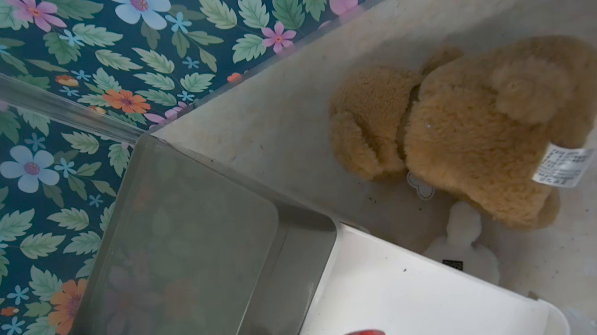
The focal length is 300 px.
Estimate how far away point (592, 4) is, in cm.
29.0
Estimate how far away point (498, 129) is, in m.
0.20
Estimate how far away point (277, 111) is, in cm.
50.3
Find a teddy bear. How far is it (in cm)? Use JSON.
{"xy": [463, 123], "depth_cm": 21.2}
